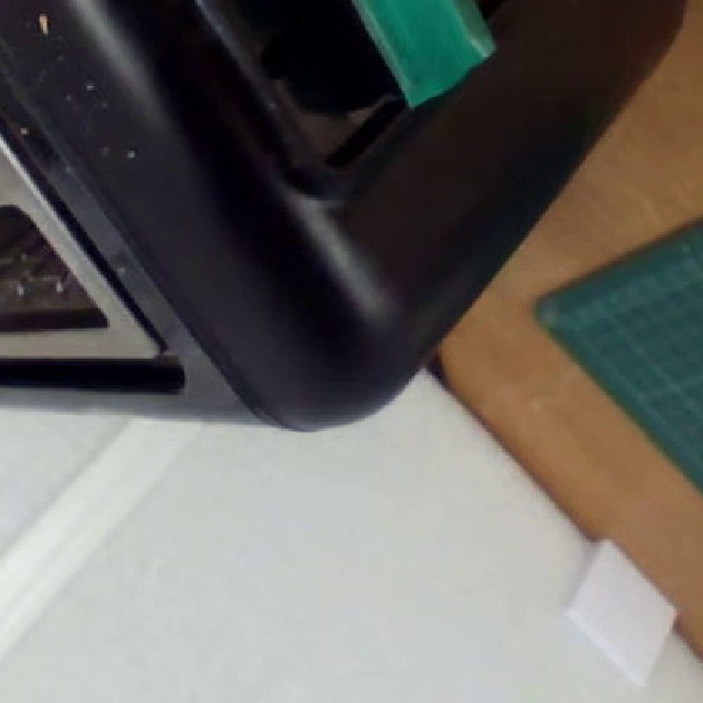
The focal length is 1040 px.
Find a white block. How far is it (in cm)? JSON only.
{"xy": [622, 612], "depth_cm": 74.0}
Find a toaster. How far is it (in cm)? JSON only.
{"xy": [166, 227], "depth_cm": 29.8}
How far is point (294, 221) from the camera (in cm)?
29.4
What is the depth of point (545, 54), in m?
0.357
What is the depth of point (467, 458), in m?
0.746
